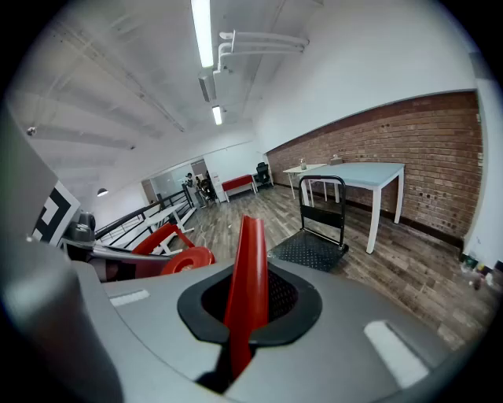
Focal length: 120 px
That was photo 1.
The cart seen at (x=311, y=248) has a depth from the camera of 1.0 m.
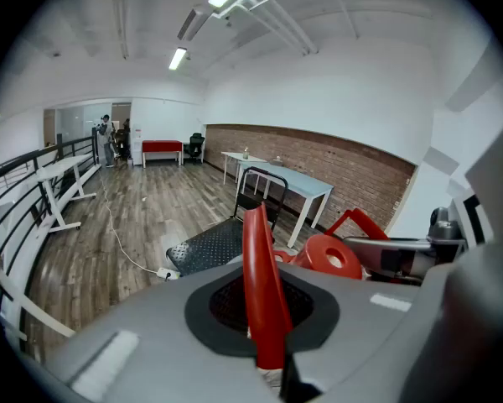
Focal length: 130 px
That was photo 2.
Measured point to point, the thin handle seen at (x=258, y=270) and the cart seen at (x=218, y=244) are 1.1 m apart.
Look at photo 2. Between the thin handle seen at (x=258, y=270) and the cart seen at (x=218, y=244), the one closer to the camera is the thin handle.
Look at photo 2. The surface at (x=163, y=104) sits 2.9 m from the camera.
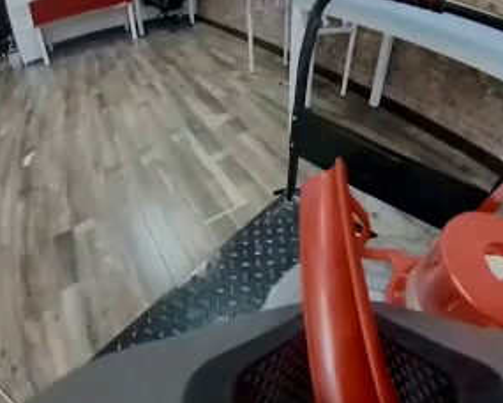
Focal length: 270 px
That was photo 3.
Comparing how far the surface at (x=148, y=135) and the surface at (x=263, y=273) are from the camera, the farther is the surface at (x=148, y=135).
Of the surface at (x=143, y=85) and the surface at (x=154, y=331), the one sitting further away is the surface at (x=143, y=85).
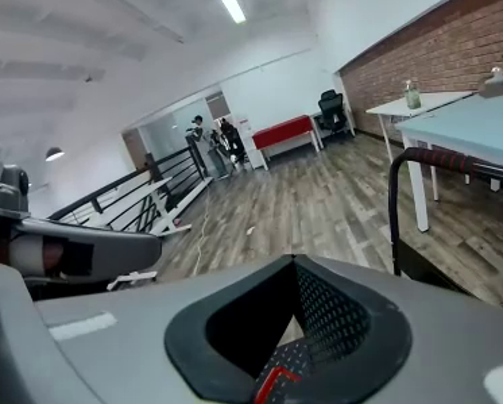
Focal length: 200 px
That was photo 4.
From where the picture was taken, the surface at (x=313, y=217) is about 1.9 m away.
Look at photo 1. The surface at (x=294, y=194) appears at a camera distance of 2.8 m.
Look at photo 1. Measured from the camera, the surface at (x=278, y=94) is 2.2 m away.
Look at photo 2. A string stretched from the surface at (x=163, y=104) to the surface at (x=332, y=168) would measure 4.9 m.
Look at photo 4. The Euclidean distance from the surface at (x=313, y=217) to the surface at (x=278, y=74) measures 3.4 m.
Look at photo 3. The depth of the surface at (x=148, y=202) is 1.1 m.
